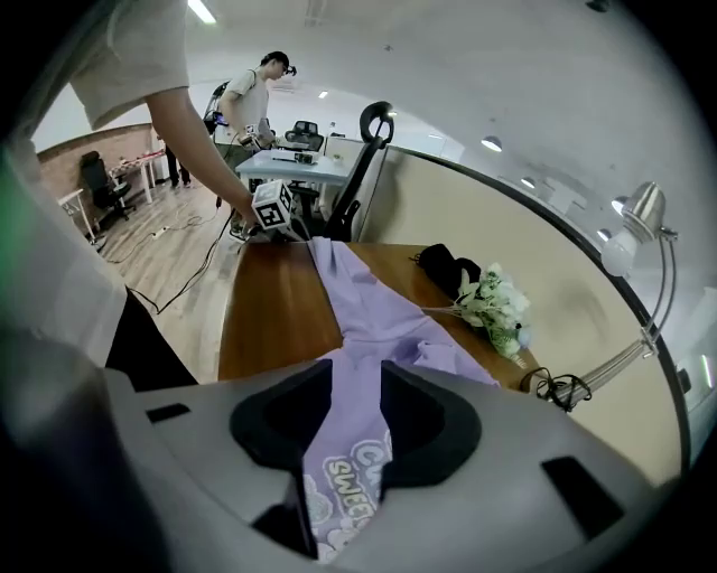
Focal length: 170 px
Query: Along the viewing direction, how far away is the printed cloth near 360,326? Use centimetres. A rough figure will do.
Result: 23 cm
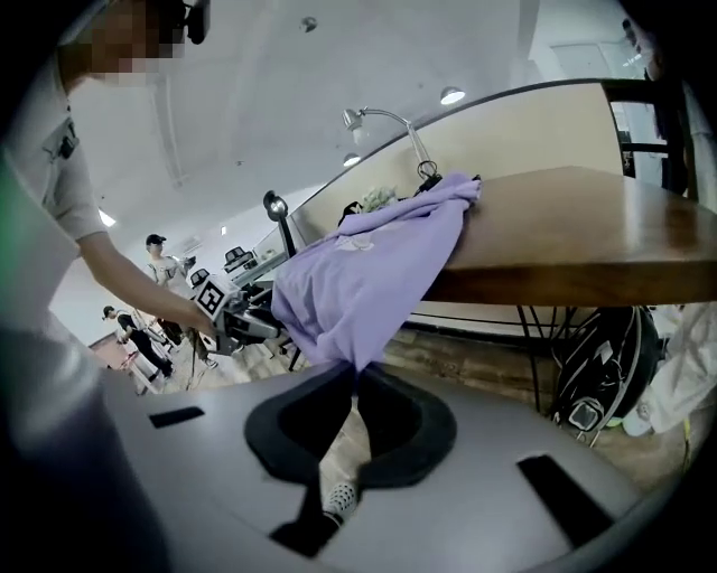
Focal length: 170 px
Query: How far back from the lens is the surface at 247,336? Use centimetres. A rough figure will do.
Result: 31 cm
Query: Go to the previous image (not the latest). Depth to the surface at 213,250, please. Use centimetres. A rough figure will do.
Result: 123 cm
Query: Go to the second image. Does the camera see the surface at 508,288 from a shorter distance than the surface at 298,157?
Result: yep
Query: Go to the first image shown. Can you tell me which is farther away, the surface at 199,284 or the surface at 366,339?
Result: the surface at 199,284
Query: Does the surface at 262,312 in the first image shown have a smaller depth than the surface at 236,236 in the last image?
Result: yep
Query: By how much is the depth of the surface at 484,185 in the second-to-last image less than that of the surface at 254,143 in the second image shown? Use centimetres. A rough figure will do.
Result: 237 cm
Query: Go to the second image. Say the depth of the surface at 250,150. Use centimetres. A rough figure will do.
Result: 282 cm
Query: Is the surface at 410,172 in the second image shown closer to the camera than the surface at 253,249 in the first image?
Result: nope
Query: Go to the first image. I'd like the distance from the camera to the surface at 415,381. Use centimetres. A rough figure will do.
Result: 7 cm
